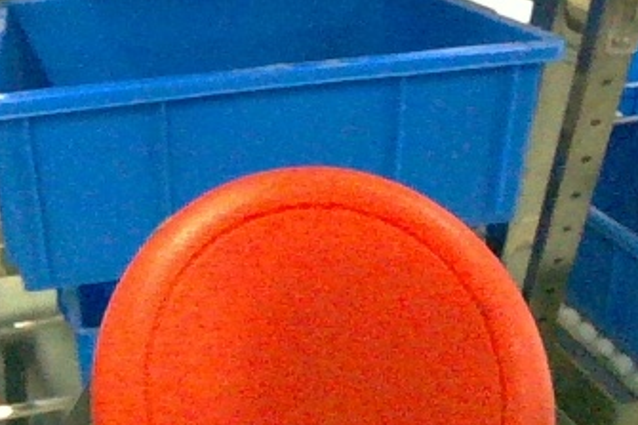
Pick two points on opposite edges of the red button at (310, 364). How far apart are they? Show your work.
Physical size ≈ 4.0 cm
Endpoints: (94, 364), (547, 364)
Size in pixels = 547 − 94 = 453 px
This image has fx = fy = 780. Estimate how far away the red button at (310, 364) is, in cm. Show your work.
Depth = focal length × physical size ÷ size in pixels = 780 × 4.0 ÷ 453 = 6.9 cm
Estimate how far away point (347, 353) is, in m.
0.065
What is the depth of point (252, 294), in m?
0.066
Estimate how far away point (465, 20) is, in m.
0.744
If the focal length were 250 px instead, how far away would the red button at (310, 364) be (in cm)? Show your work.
Depth = focal length × physical size ÷ size in pixels = 250 × 4.0 ÷ 453 = 2.2 cm
